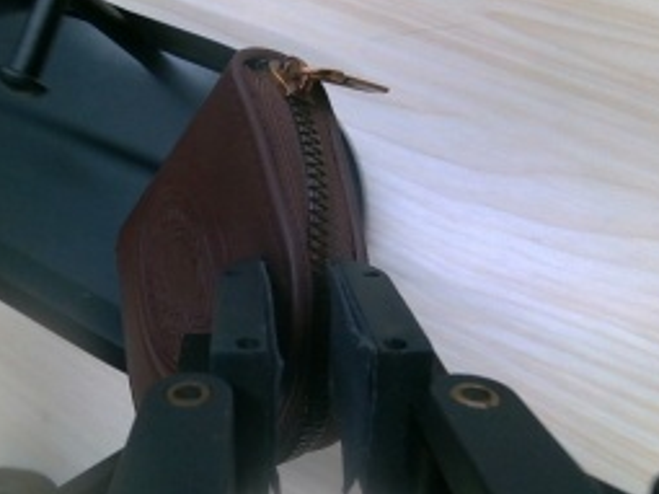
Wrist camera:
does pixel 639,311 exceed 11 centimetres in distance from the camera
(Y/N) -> Y
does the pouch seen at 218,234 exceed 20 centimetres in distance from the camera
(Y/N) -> N
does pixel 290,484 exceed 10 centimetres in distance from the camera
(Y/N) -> Y
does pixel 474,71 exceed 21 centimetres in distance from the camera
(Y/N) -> Y
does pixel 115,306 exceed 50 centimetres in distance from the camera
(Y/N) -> N
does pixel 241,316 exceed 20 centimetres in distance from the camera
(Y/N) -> N
